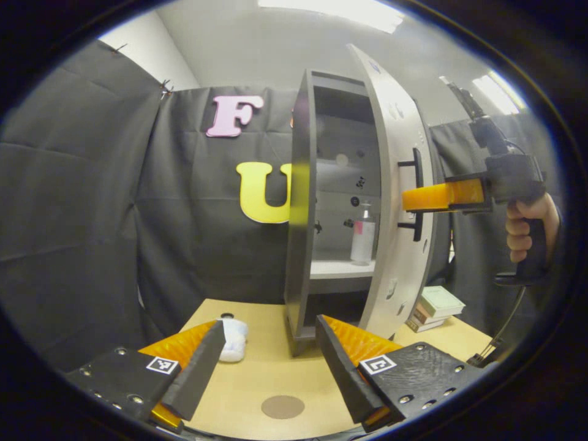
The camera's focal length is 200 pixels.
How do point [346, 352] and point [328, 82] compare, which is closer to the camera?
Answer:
point [346, 352]
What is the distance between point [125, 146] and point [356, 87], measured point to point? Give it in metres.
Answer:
1.002 meters
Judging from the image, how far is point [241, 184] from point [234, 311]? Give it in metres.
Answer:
0.674 meters
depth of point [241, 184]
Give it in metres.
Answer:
0.877 meters
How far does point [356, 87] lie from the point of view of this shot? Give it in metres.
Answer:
0.467 meters
